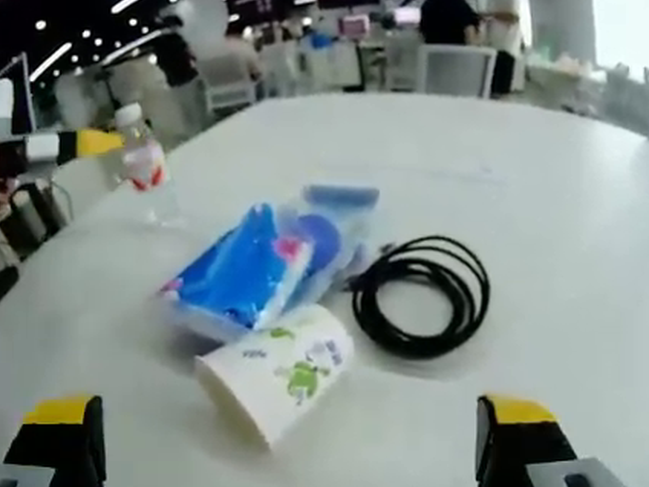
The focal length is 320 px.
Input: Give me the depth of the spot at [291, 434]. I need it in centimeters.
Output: about 17.6 centimetres
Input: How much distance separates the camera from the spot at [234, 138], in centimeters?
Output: about 72.3 centimetres
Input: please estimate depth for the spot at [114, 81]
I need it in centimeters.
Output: about 378.9 centimetres
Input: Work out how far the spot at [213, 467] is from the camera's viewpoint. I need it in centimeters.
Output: about 15.7 centimetres
